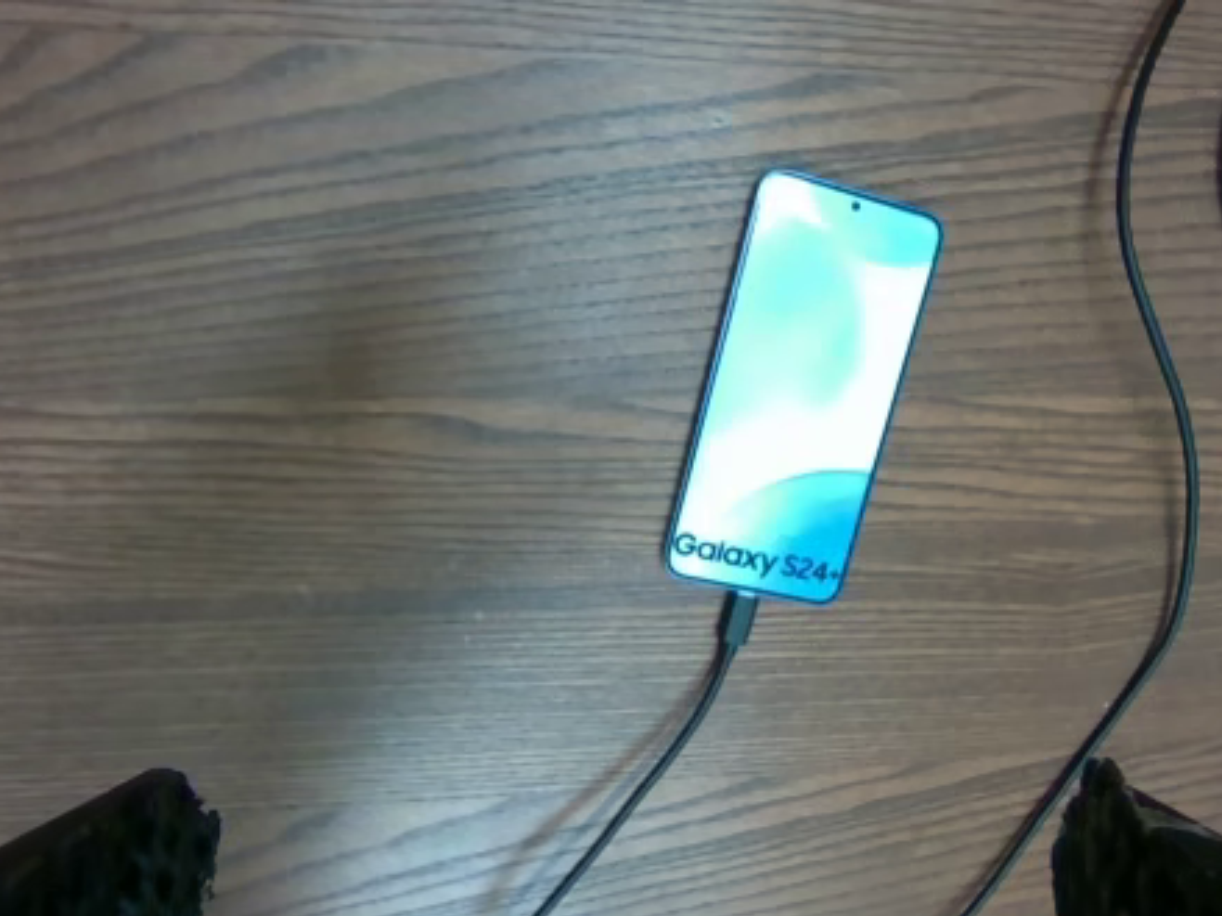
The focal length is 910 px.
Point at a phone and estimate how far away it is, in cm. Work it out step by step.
Location: (839, 260)
Opposite edges: (752, 592), (855, 190)
Size in the image = √((855 − 752)² + (592 − 190)²) = 415 px
True size ≈ 15.8 cm
Depth = focal length × true size ÷ size in the image = 910 × 15.8 ÷ 415 = 34.6 cm
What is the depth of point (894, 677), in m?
0.394
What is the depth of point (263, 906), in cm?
36.6
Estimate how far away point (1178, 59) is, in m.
0.355
